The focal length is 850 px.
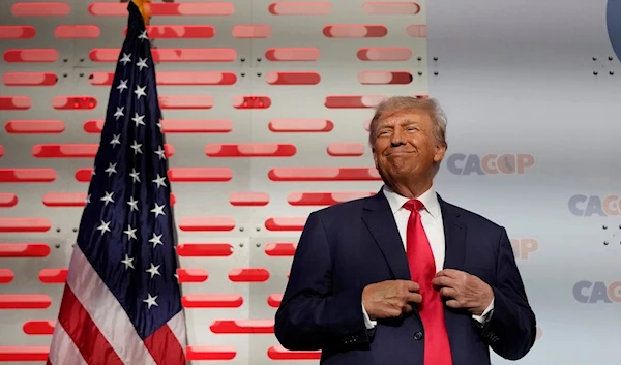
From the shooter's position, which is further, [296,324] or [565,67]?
[565,67]

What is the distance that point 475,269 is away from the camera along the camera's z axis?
2.30 meters

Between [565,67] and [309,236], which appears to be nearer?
[309,236]

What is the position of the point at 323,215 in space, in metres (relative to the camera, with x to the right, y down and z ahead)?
(0.04, 0.09, 2.39)

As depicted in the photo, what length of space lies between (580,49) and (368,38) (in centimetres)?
83

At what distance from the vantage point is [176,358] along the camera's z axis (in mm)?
3039

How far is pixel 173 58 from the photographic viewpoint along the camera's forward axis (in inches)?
131

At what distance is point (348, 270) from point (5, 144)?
1697 millimetres

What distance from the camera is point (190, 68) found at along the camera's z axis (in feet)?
10.9

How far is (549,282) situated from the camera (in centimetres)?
317

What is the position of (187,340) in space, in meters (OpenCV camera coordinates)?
(-0.45, 0.59, 3.15)

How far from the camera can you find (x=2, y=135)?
3.31 metres

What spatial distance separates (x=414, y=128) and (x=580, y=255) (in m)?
1.16

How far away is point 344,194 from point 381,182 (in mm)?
149

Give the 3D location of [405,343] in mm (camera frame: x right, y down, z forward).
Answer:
(237, 404, 2131)

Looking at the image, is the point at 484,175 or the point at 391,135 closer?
the point at 391,135

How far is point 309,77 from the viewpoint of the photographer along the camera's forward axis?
3.31m

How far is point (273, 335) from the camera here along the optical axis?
3131 millimetres

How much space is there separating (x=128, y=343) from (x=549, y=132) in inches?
69.2

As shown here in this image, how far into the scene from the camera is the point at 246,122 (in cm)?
329

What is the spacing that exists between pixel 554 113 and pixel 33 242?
205 centimetres
